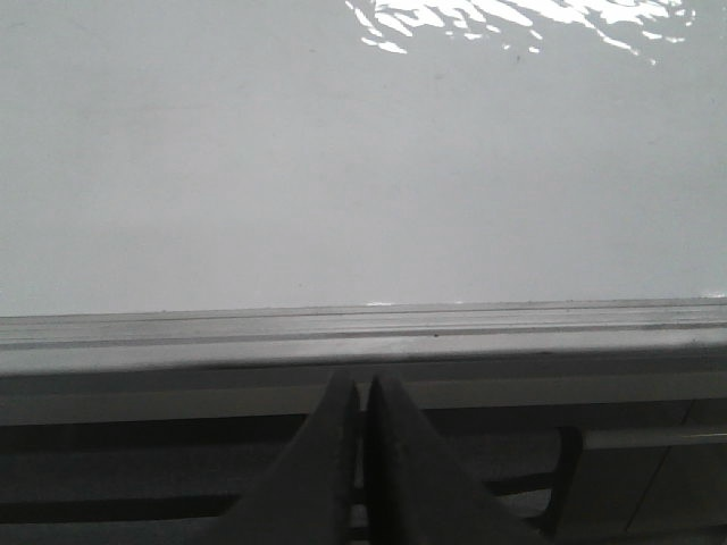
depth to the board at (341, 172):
19.6 cm
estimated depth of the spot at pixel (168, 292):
19.1 cm
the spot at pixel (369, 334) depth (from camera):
19.1 cm
